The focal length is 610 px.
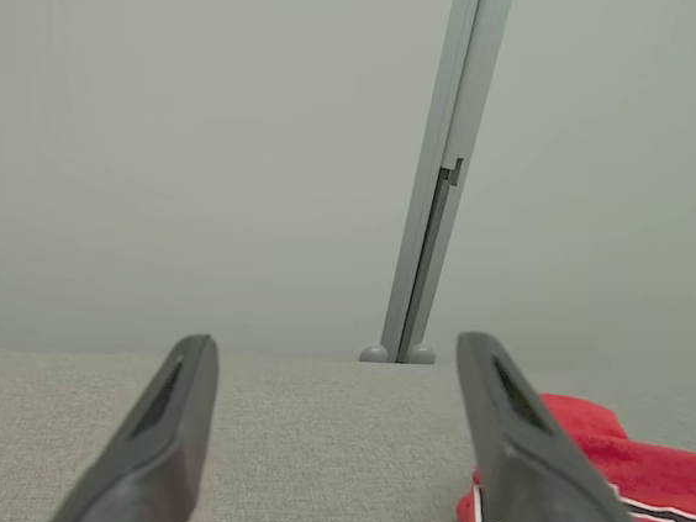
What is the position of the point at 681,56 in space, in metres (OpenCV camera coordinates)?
(0.421, -0.259, 0.775)

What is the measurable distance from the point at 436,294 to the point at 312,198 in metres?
0.225

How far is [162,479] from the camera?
0.249 feet

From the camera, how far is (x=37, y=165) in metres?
0.652

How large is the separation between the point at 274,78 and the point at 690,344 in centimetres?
75.8

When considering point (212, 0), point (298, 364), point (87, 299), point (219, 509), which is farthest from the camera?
point (87, 299)

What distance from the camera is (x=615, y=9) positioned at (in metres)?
0.738

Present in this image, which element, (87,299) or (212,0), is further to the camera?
(87,299)

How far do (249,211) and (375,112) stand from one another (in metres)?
0.186

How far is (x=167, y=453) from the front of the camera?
7.7 centimetres

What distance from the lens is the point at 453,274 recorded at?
826 mm

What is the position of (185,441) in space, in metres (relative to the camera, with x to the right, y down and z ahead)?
(-0.022, 0.025, 0.082)

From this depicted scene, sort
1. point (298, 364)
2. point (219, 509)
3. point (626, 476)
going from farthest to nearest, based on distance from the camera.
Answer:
point (298, 364) → point (219, 509) → point (626, 476)

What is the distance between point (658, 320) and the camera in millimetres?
920

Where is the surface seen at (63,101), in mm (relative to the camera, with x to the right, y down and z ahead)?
(-295, -165, 637)

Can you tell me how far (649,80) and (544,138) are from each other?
0.152 meters

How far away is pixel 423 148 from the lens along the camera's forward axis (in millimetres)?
744

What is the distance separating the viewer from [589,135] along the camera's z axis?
0.790 m

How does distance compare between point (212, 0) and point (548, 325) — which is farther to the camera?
point (548, 325)

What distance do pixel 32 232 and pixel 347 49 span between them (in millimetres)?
403

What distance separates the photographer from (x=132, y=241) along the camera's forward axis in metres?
0.704

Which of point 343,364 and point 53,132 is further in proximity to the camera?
point 53,132
